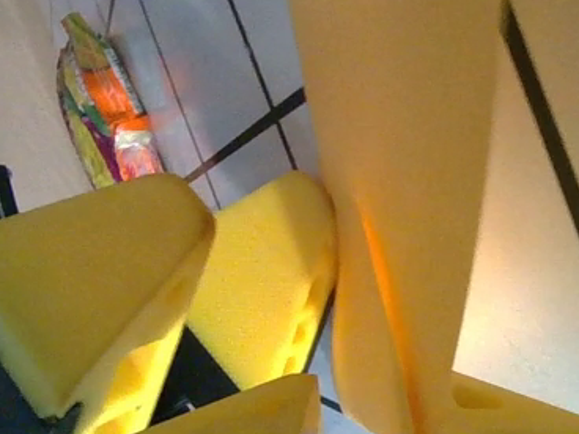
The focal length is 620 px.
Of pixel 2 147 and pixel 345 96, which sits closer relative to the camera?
pixel 345 96

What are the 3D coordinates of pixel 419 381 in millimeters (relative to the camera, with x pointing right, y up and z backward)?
(18, -23, -87)

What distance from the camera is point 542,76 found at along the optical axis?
84 millimetres

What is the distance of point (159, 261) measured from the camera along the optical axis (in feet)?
0.34

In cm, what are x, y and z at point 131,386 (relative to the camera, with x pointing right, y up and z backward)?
(-2.5, -2.7, -10.6)

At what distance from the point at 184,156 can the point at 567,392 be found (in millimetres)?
223

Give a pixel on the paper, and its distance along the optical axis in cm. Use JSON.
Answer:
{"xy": [392, 27], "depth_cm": 10.6}

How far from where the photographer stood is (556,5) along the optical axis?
0.08 metres

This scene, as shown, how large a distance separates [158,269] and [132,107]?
0.24 m

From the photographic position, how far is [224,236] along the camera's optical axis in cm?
16.4

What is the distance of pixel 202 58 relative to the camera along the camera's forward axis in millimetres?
222

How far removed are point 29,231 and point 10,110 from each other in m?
0.67

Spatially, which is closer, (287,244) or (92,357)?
(92,357)

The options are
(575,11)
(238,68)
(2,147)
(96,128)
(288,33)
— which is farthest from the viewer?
(2,147)

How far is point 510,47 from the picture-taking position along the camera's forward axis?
0.286 feet

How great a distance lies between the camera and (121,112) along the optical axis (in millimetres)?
327

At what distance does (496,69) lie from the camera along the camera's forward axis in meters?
0.09

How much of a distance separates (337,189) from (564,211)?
0.216ft
